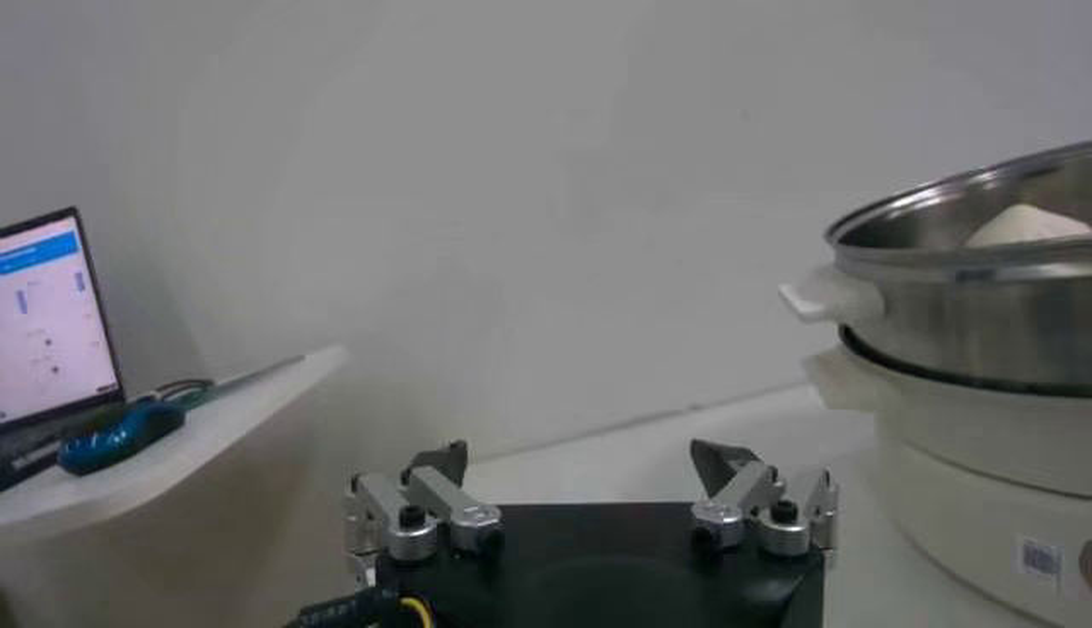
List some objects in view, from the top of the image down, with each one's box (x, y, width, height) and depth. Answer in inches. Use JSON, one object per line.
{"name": "white electric steamer pot", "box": [781, 143, 311, 483], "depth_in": 10.9}
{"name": "laptop", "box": [0, 208, 125, 258], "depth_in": 25.3}
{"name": "blue computer mouse", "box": [58, 401, 128, 75], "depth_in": 16.3}

